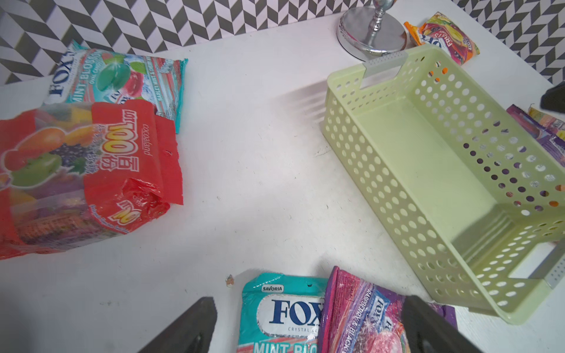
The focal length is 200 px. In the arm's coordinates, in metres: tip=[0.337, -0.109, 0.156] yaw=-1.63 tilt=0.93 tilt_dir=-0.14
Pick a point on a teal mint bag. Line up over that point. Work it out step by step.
Teal mint bag: at (283, 300)
Where the gripper would land: (283, 294)
Error right in the image ≈ 0.000 m
Error up in the image ≈ -0.006 m
Image right, in the arm's axes = (cos(yaw), sin(yaw)) = (cos(-1.63), sin(-1.63)) = (-0.059, -0.998)
Image up, in the arm's axes = (-sin(yaw), cos(yaw)) = (0.998, -0.059)
Move = error right · image right + error up · image up = 0.000 · (-0.059, -0.998) + (-0.006) · (0.998, -0.059) = (-0.006, 0.000) m
Goal = tip + move = (0.337, -0.109) + (-0.006, 0.000) = (0.331, -0.109) m
Length of the move = √((-0.006)² + 0.000²) = 0.006 m
Lined up to begin with (within 0.02 m)? 0.006 < 0.02, so yes
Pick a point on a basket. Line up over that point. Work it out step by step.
Basket: at (460, 183)
Where the gripper would land: (283, 294)
Error right in the image ≈ 0.272 m
Error up in the image ≈ 0.144 m
Image right, in the arm's axes = (cos(yaw), sin(yaw)) = (cos(-1.63), sin(-1.63)) = (-0.059, -0.998)
Image up, in the arm's axes = (-sin(yaw), cos(yaw)) = (0.998, -0.059)
Move = error right · image right + error up · image up = 0.272 · (-0.059, -0.998) + 0.144 · (0.998, -0.059) = (0.128, -0.280) m
Goal = tip + move = (0.337, -0.109) + (0.128, -0.280) = (0.465, -0.389) m
Length of the move = √(0.128² + (-0.280)²) = 0.308 m
Lined up to begin with (within 0.02 m)? 0.308 ≥ 0.02, so no
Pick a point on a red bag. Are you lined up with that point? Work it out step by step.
Red bag: at (91, 175)
Where the gripper would land: (283, 294)
Error right in the image ≈ -0.190 m
Error up in the image ≈ 0.097 m
Image right, in the arm's axes = (cos(yaw), sin(yaw)) = (cos(-1.63), sin(-1.63)) = (-0.059, -0.998)
Image up, in the arm's axes = (-sin(yaw), cos(yaw)) = (0.998, -0.059)
Move = error right · image right + error up · image up = -0.190 · (-0.059, -0.998) + 0.097 · (0.998, -0.059) = (0.108, 0.184) m
Goal = tip + move = (0.337, -0.109) + (0.108, 0.184) = (0.445, 0.075) m
Length of the move = √(0.108² + 0.184²) = 0.213 m
Lined up (within 0.02 m)? 0.213 ≥ 0.02, so no
